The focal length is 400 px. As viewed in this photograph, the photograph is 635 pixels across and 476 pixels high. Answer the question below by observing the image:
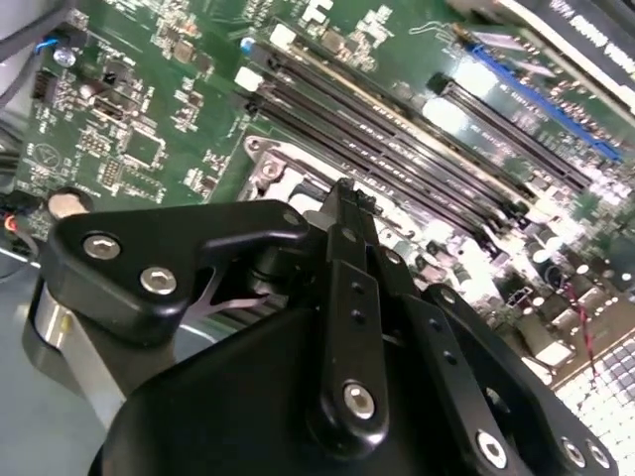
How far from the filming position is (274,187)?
190mm

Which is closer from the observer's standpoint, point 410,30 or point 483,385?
point 483,385

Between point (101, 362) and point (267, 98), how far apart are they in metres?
0.134

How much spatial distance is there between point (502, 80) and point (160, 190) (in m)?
0.170

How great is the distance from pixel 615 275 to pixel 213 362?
0.236m

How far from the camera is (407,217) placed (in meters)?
0.205

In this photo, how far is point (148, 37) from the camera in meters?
0.164

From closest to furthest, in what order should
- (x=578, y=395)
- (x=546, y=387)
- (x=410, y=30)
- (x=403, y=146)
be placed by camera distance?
1. (x=546, y=387)
2. (x=410, y=30)
3. (x=403, y=146)
4. (x=578, y=395)

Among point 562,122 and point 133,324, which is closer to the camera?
point 133,324

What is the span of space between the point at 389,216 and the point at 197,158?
100 mm

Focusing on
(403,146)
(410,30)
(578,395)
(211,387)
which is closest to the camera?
(211,387)

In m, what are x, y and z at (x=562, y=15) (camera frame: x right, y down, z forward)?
(0.062, -0.056, 0.099)

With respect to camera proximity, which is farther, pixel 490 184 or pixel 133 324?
pixel 490 184

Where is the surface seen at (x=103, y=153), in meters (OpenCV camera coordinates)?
(-0.103, -0.040, 0.190)

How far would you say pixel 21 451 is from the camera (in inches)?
11.15

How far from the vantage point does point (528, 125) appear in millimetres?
182

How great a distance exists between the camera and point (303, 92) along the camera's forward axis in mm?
171

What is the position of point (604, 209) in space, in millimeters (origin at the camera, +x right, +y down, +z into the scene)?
(151, -14, 204)

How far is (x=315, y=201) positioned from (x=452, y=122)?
0.243 feet

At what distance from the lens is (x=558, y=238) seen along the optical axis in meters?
0.204

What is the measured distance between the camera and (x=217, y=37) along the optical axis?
16.4 centimetres

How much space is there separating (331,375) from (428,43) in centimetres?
15.1

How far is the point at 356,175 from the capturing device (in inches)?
7.61
